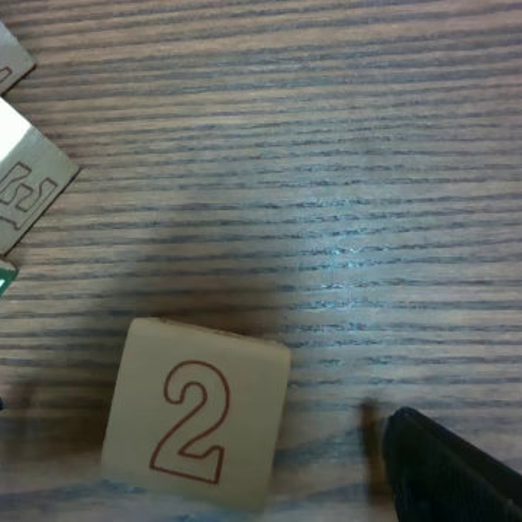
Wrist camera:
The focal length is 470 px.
fingertips to the pale wooden cube located at column 200, row 383: right by 0 mm, then up by 16 mm, then back by 5 mm
